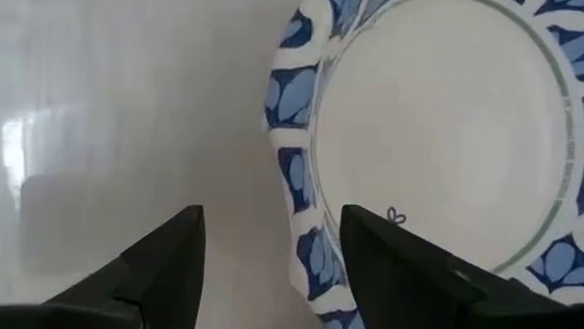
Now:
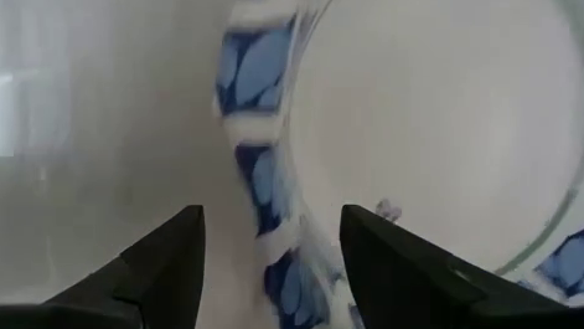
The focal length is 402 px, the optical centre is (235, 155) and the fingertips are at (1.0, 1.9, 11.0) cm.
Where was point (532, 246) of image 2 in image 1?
[525, 248]
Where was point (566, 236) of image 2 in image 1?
[552, 240]
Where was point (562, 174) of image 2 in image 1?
[545, 188]
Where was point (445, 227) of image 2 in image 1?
[449, 231]
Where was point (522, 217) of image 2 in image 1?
[515, 223]
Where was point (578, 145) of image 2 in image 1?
[559, 164]
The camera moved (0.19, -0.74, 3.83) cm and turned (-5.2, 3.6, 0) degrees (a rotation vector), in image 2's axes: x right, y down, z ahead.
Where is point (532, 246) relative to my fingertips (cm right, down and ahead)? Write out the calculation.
Match in image 1: (525, 248)
Lens distortion: small
With the camera's turn undone = (525, 248) rotated by (5.2, -3.6, 0) degrees = (484, 207)
Disparity in x = 484 - 532 = -48 px
Pixels from centre = 484 - 235 = 249 px
Depth = (focal length · move right - pixels from centre · move ahead) / disparity = (402 · 0.19 - 249 · 3.83) / (-48) = (76.38 - 953.67) / (-48) = -877.29 / (-48) = 18.3 cm
Right of the camera ≈ 13.7 cm
Down from the camera ≈ 4.2 cm
Offset = (right, down, depth) - fingertips = (13.7, 4.2, 18.3) - (1.0, 1.9, 11.0) = (12.7, 2.3, 7.3) cm
Between the fingers? no
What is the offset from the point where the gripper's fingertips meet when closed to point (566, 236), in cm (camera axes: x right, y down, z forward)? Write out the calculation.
Match in image 1: (552, 240)
Lens distortion: small
With the camera's turn undone = (552, 240) rotated by (5.2, -3.6, 0) degrees = (509, 200)
Disparity in x = 509 - 566 = -57 px
Pixels from centre = 509 - 235 = 274 px
Depth = (focal length · move right - pixels from centre · move ahead) / disparity = (402 · 0.19 - 274 · 3.83) / (-57) = (76.38 - 1049.42) / (-57) = -973.04 / (-57) = 17.1 cm
Right of the camera ≈ 14.3 cm
Down from the camera ≈ 3.5 cm
Offset = (right, down, depth) - fingertips = (14.3, 3.5, 17.1) - (1.0, 1.9, 11.0) = (13.3, 1.6, 6.1) cm
Between the fingers? no
